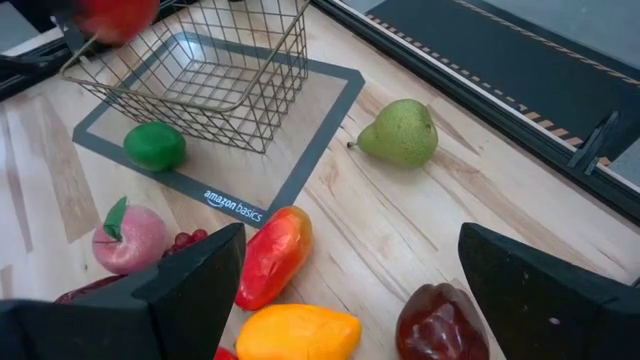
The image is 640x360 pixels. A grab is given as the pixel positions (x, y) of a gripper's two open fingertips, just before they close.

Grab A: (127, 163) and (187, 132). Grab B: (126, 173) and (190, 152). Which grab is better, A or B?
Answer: A

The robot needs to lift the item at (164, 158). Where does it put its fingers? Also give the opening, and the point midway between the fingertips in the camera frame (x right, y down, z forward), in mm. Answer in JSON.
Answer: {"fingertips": [[134, 170], [177, 127]], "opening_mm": 81, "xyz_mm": [-228, -47, 444]}

